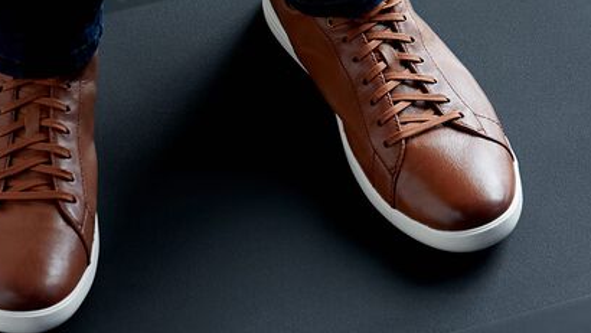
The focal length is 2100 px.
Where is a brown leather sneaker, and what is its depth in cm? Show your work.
Position in the image: (20, 195)
Edges: (18, 330), (23, 80)
Span in pixels = √((23 - 18)² + (330 - 80)²) = 250 px
Physical span ≈ 17.1 cm
Depth = focal length · physical span / span in pixels = 2100 · 17.1 / 250 = 143.6 cm
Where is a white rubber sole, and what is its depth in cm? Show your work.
Position in the image: (388, 211)
Edges: (261, 9), (480, 248)
Span in pixels = √((480 - 261)² + (248 - 9)²) = 324 px
Physical span ≈ 22.5 cm
Depth = focal length · physical span / span in pixels = 2100 · 22.5 / 324 = 145.8 cm
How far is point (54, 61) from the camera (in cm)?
140.4
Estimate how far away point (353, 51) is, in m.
1.475
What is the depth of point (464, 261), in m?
1.475
